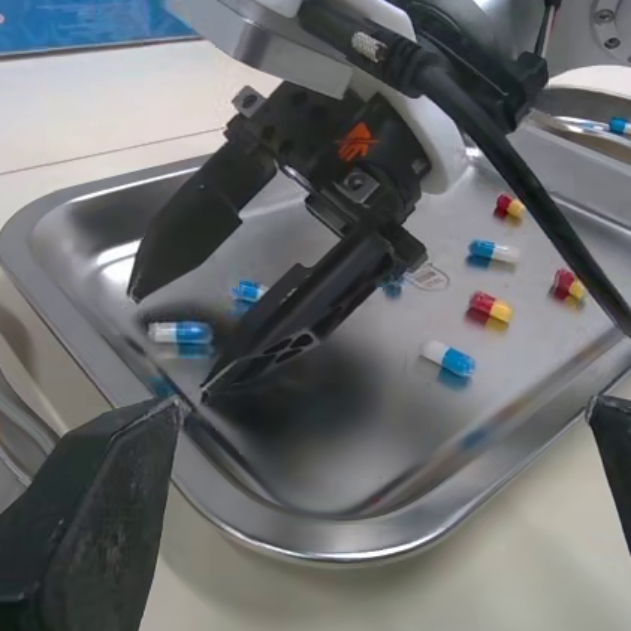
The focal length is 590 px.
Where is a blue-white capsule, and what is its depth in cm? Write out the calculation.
Location: (163, 332)
Edge pixels: (147, 332), (211, 332)
Size in the image = 211 - 147 = 64 px
Actual size ≈ 2.4 cm
Depth = focal length × actual size / size in the image = 590 × 2.4 / 64 = 22.1 cm
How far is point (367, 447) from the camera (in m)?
0.187
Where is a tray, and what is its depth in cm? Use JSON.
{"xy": [356, 456], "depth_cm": 18.3}
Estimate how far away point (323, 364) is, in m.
0.215
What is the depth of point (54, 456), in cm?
7.3
